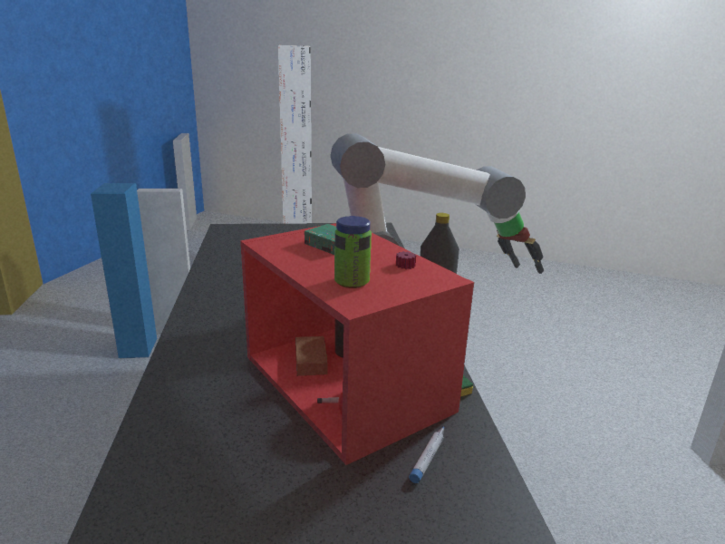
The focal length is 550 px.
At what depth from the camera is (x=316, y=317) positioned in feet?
4.219

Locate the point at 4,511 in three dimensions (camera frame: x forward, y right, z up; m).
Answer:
(1.731, -1.131, -0.758)

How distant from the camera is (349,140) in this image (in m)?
1.270

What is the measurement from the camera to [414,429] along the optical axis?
39.69 inches

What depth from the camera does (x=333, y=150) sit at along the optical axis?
131.6 centimetres

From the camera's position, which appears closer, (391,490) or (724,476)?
(391,490)

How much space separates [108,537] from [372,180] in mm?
855

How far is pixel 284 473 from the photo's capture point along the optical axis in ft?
2.979

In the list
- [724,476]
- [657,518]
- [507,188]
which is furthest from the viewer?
[724,476]

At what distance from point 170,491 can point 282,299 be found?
466 millimetres

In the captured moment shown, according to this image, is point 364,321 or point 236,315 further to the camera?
point 236,315

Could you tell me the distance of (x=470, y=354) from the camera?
8.785 feet

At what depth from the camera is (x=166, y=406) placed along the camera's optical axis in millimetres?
1061

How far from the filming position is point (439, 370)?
990 millimetres

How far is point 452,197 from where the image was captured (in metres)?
1.346

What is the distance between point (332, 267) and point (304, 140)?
197.4 centimetres

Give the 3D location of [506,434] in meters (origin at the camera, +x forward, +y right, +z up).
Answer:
(2.142, 0.562, -0.637)

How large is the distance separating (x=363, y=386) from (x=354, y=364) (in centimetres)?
5.2

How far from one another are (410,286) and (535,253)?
657mm

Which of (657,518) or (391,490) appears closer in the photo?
(391,490)

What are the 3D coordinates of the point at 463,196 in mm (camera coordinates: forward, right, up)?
(1342, 248, 185)

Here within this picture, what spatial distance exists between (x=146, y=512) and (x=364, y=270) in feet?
1.642

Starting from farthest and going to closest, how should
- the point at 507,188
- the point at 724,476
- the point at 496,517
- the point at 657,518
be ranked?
the point at 724,476, the point at 657,518, the point at 507,188, the point at 496,517
